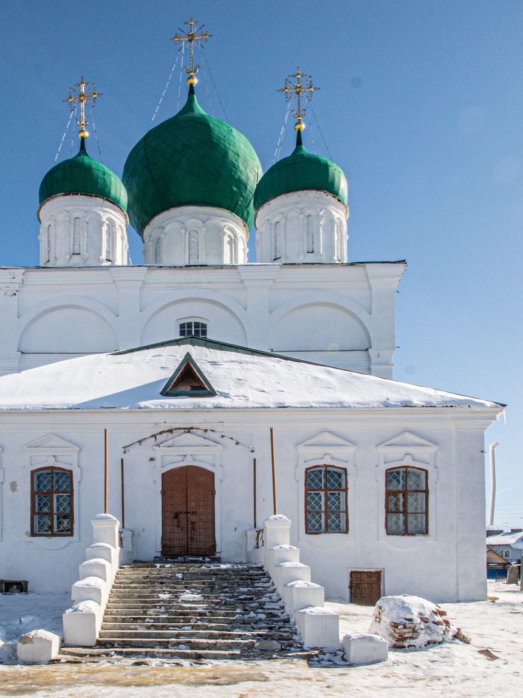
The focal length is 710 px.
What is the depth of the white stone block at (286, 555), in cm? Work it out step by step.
Edges: (270, 557), (299, 551)
Real size ≈ 41.7 cm
Size in the image = √((299 − 270)² + (557 − 551)²) = 30 px
Depth = focal length × real size / size in the image = 710 × 41.7 / 30 = 986.9 cm
